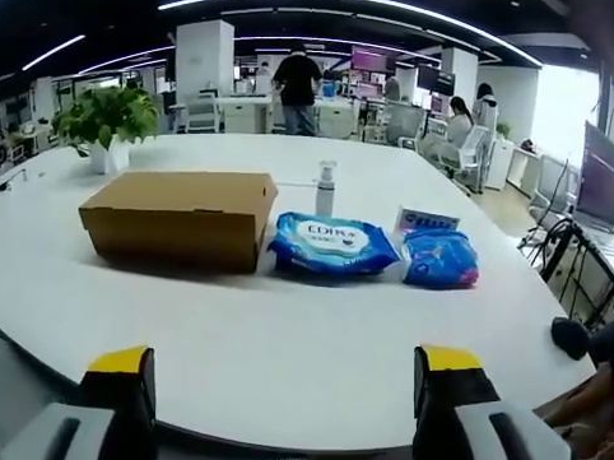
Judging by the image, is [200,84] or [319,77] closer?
[319,77]

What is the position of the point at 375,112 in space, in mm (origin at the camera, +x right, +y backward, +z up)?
(915, -3205, 1527)

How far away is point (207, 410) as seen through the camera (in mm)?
191

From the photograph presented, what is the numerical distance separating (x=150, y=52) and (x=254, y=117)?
409.5cm

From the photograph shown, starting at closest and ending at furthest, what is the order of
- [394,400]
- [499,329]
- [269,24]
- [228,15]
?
[394,400] < [499,329] < [228,15] < [269,24]

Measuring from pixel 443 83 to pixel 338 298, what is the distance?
151.03 inches

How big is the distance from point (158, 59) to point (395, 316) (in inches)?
265.76

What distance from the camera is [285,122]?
9.556 feet

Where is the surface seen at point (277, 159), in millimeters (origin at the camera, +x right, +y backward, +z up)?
(-94, -836, 225)

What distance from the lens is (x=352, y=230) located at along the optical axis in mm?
426

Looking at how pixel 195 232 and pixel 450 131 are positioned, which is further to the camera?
pixel 450 131

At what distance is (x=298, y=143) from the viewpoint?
1.076 m

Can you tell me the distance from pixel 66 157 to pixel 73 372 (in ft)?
4.452

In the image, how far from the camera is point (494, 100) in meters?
2.389

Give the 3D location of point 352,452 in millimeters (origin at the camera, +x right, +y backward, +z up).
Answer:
(45, -172, -193)

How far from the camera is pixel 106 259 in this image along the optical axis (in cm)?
34.9

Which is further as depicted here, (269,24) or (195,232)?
(269,24)

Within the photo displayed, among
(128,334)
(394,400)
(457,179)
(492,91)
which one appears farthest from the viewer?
(457,179)

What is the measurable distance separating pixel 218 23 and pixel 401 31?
3.869 m

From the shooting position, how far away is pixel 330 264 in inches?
13.87

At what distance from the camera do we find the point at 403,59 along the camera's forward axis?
5165 millimetres

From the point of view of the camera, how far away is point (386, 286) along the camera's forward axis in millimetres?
365

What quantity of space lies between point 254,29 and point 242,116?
3.802 m
